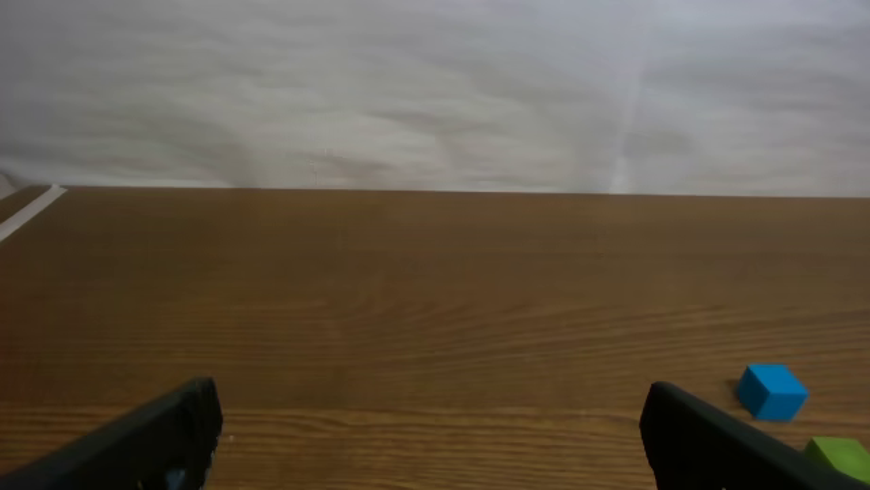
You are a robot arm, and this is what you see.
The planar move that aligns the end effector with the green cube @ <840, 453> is 23.0 centimetres right and 14.4 centimetres down.
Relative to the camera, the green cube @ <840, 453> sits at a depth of 25.1 centimetres.
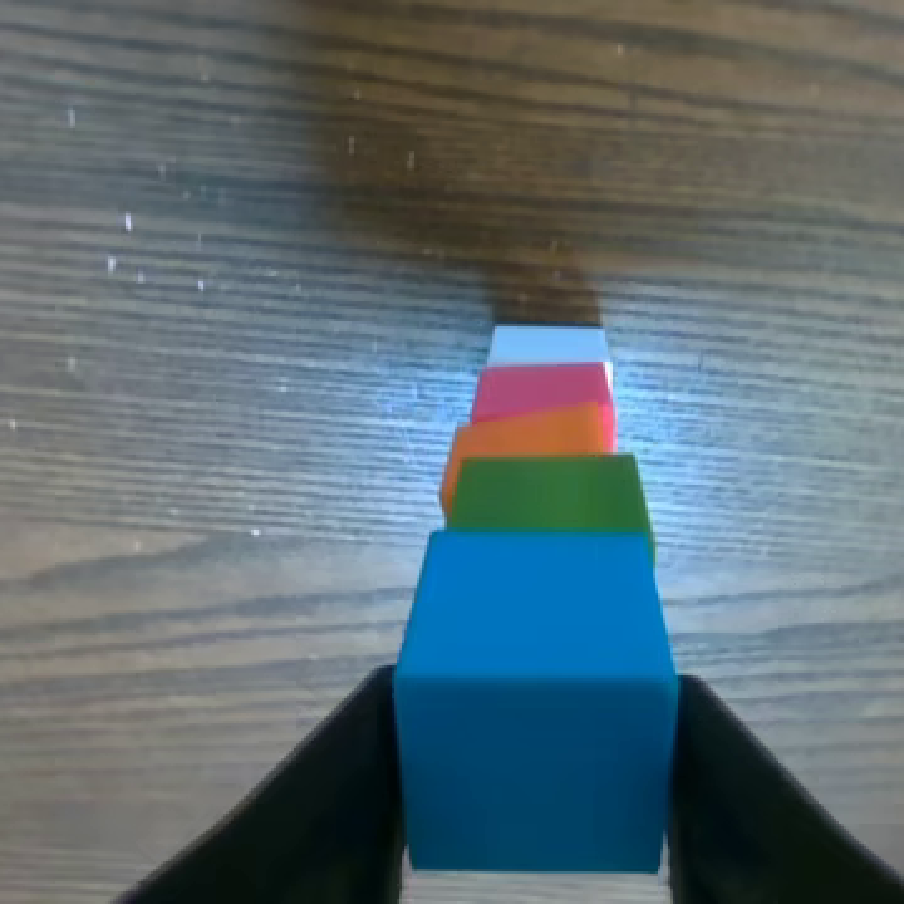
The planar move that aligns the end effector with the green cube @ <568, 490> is 0.4 centimetres right and 2.2 centimetres up.
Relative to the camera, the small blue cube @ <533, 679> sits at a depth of 7.4 centimetres.
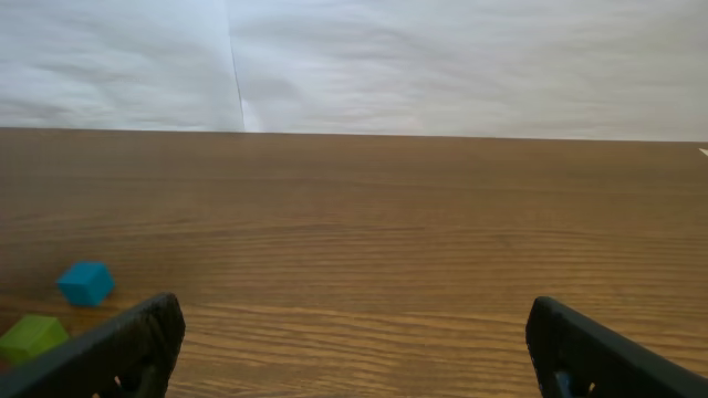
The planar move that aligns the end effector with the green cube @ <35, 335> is 22.9 centimetres left and 13.2 centimetres down.
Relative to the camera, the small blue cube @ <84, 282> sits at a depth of 30.7 centimetres.
